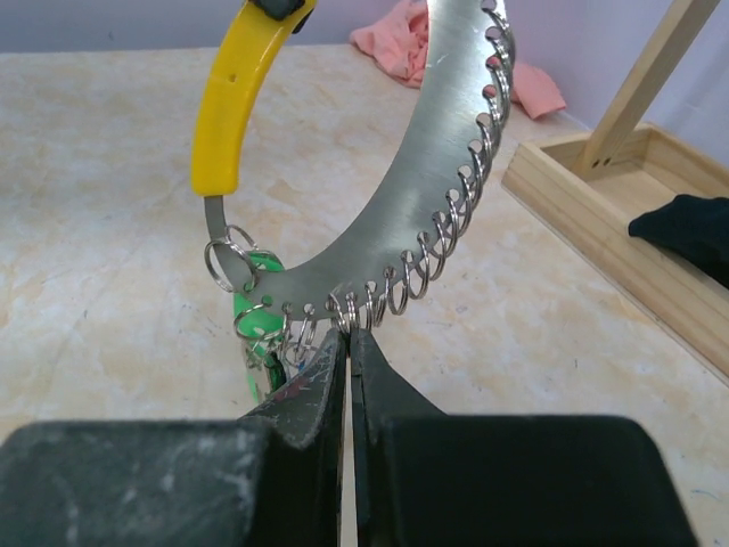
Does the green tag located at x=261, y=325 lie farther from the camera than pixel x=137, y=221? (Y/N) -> N
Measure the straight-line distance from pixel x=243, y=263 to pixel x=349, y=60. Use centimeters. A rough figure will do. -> 57 centimeters
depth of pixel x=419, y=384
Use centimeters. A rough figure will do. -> 29 centimeters
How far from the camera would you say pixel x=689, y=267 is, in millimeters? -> 342 millimeters
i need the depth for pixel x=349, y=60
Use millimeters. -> 648 millimeters
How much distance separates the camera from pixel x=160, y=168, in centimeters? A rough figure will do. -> 40 centimeters
